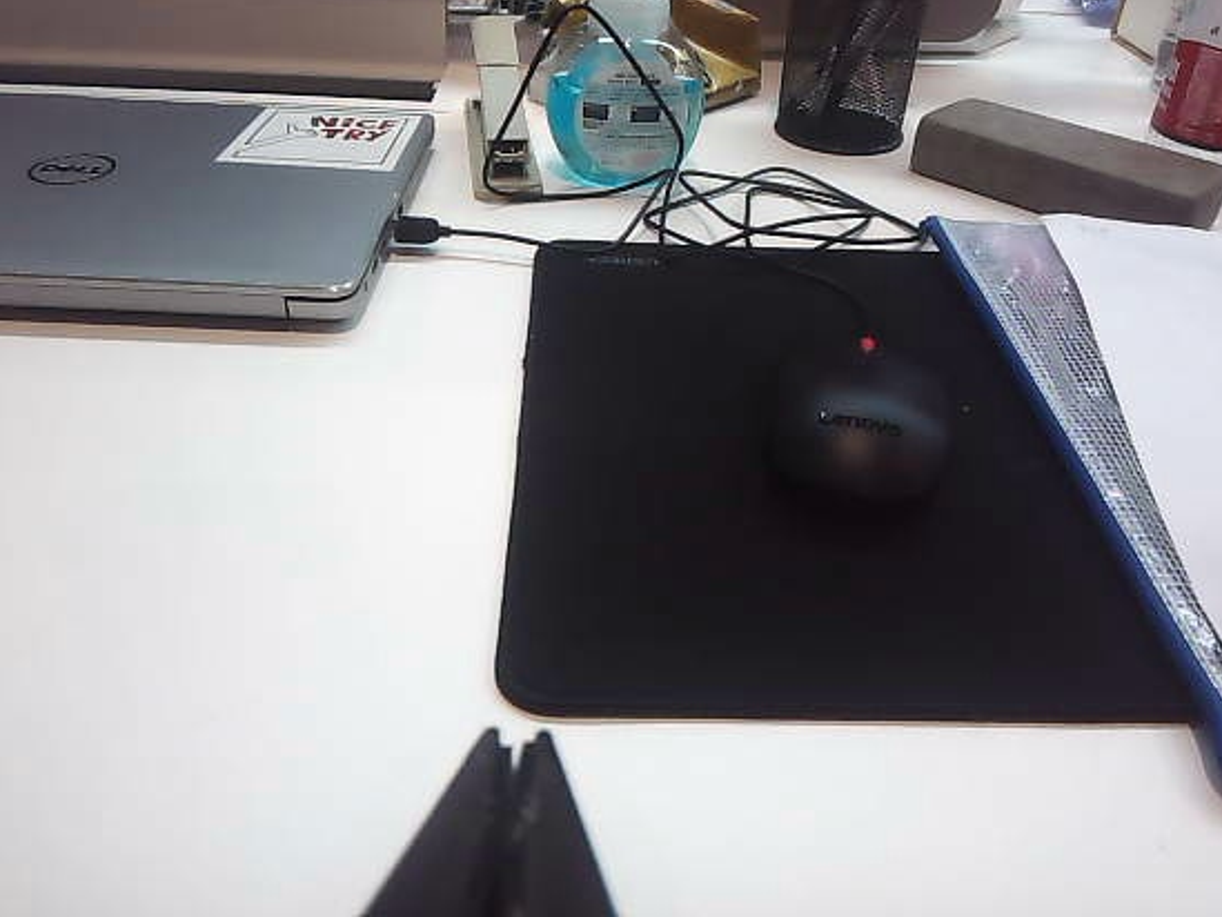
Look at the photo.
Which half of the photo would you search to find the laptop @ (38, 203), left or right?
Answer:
Left
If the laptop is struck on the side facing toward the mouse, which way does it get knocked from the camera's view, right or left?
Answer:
Left
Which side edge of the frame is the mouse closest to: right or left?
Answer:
Right
